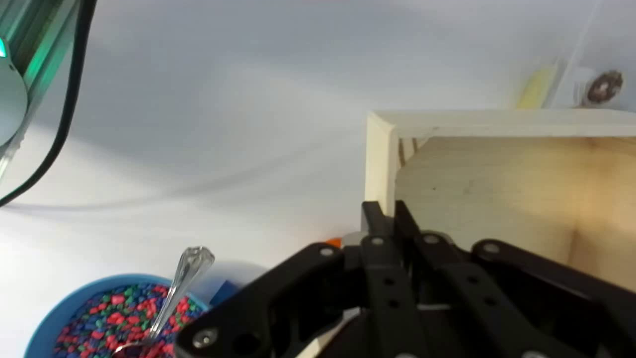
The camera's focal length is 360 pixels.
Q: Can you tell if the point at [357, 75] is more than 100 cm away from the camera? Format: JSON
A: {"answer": false}
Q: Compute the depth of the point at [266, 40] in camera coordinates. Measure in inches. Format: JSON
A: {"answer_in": 17}
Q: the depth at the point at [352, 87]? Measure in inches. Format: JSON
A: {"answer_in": 17}
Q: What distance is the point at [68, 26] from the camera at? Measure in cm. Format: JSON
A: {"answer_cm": 40}
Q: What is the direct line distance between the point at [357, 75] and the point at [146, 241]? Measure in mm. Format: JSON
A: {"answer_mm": 300}
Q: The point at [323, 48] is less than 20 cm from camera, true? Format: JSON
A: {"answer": false}
